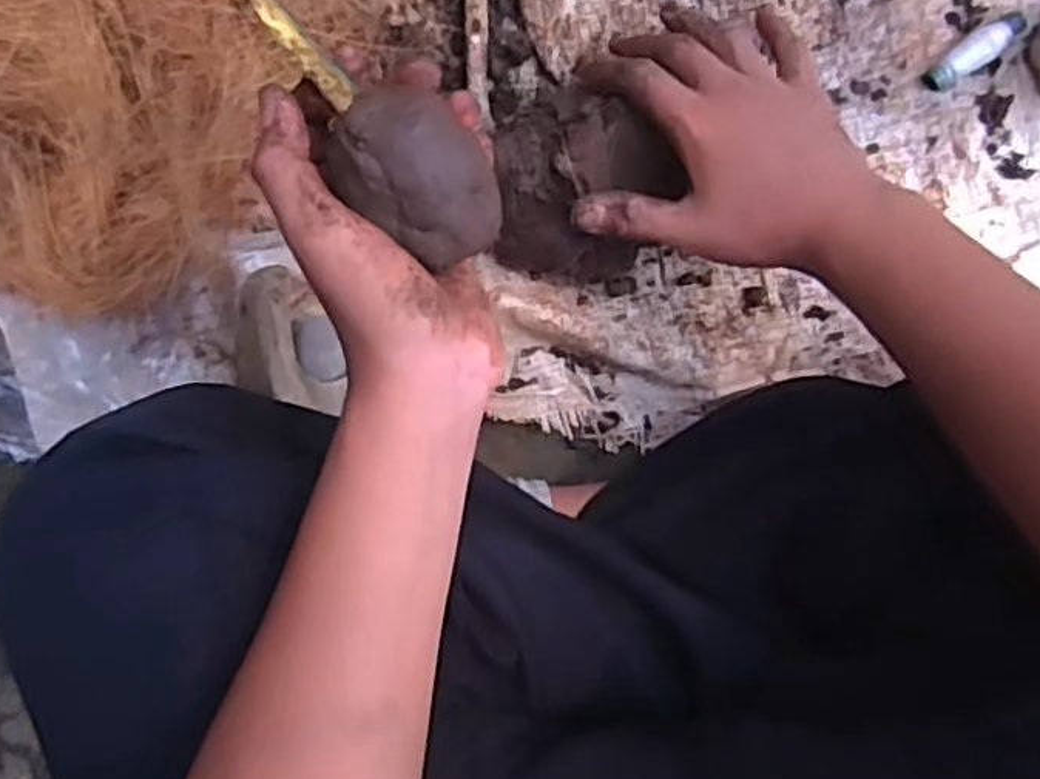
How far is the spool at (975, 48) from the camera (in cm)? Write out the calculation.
Edges: (924, 87), (1027, 19)
Physical size ≈ 7.1 cm
Size in the image = √((1027 − 924)² + (87 − 19)²) = 123 px
Focal length ≈ 930 px
Depth = focal length × physical size / size in the image = 930 × 7.1 / 123 = 53.7 cm
